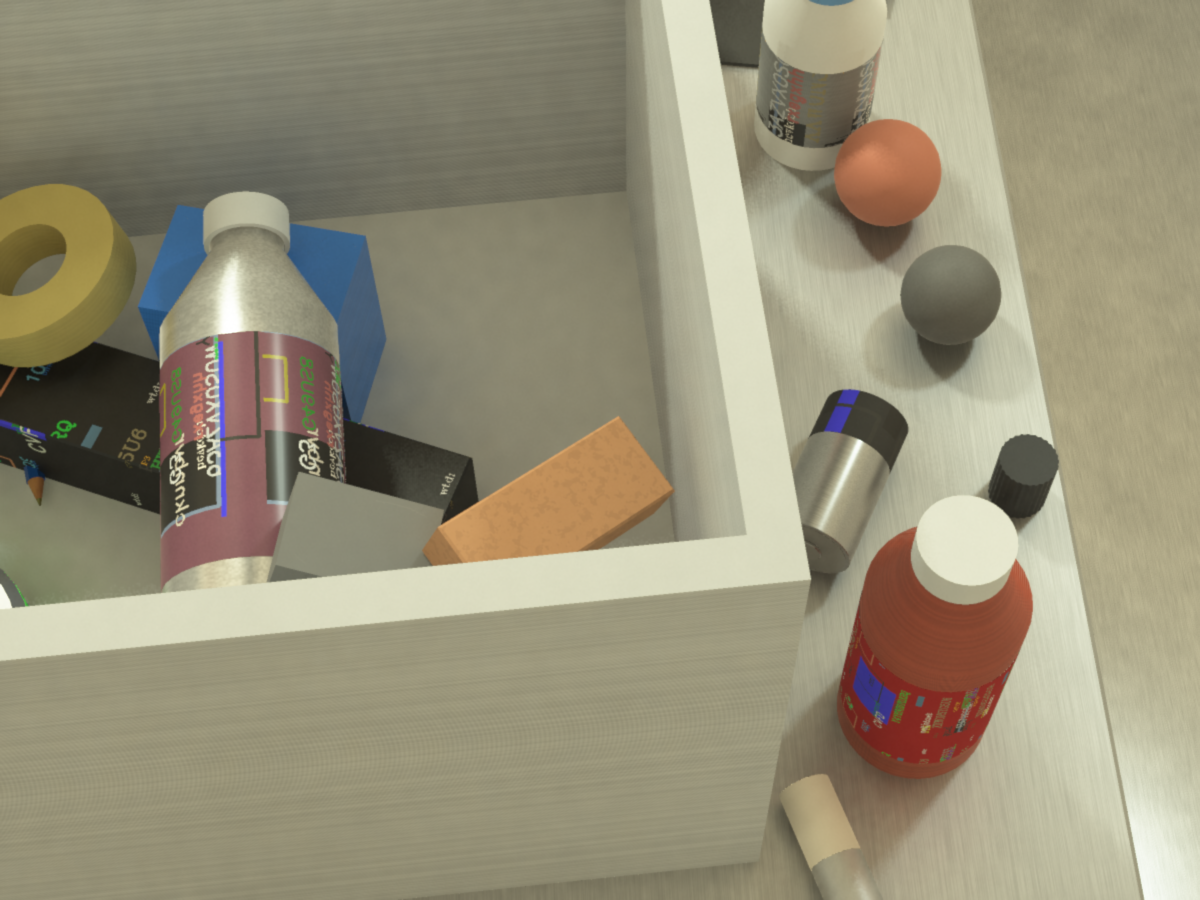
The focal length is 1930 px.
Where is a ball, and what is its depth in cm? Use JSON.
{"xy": [950, 294], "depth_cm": 73.0}
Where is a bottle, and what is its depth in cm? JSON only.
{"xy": [934, 639], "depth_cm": 58.7}
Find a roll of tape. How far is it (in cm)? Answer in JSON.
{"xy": [78, 283], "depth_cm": 69.2}
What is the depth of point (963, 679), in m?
0.596
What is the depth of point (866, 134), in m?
0.763
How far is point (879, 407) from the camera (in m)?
0.709
